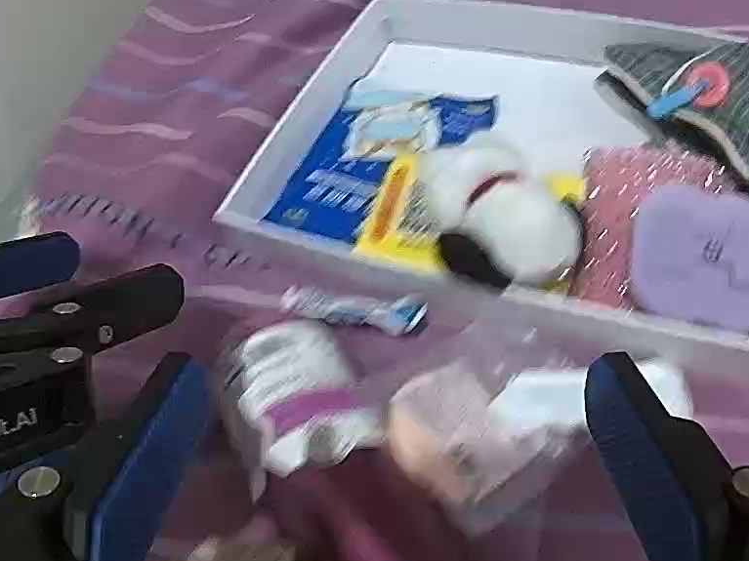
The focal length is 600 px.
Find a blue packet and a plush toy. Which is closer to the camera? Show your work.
Blue packet: at (329, 194), depth ~ 33.0 cm
Plush toy: at (508, 229), depth ~ 23.1 cm
Depths: 23.1 < 33.0
Closer: plush toy
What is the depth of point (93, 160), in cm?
34.2
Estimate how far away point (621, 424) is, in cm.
9.4
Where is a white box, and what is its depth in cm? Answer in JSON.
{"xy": [535, 58], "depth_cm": 37.1}
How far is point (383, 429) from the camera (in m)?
0.197
